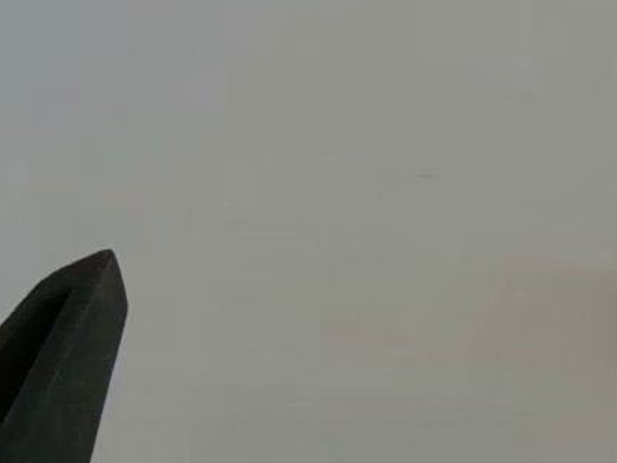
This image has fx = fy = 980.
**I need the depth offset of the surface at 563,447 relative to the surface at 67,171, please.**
-99 mm.

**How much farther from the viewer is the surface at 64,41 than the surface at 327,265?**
117 mm.

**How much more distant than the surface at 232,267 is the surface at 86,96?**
81 mm.

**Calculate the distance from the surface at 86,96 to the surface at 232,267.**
115 mm.

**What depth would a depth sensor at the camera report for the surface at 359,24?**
432 mm.

